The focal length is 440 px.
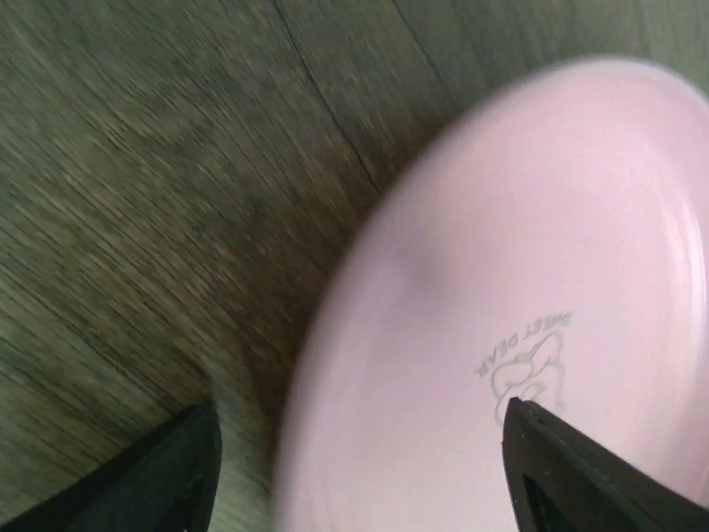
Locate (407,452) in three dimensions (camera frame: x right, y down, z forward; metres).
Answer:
(0.014, 0.053, 0.126)

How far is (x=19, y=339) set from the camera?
78 mm

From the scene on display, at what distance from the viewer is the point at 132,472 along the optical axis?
6.4cm

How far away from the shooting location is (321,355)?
10.9 centimetres

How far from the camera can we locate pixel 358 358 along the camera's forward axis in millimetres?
113

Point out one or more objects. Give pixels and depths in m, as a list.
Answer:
- blurred pink plate (521, 300): 0.140 m

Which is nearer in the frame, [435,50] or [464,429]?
[435,50]

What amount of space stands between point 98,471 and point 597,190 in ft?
0.528

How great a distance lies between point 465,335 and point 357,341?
37mm

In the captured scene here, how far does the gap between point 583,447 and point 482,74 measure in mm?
103

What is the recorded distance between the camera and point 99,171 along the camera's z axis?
81mm

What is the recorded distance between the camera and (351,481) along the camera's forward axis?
0.386 feet

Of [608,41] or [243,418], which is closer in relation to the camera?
[243,418]

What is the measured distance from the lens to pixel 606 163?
15.2 cm

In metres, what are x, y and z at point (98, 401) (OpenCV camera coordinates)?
(-0.052, 0.026, 0.086)

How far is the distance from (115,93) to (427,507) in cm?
13.7

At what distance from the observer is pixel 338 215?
0.108 metres

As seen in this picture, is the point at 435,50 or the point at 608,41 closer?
the point at 435,50
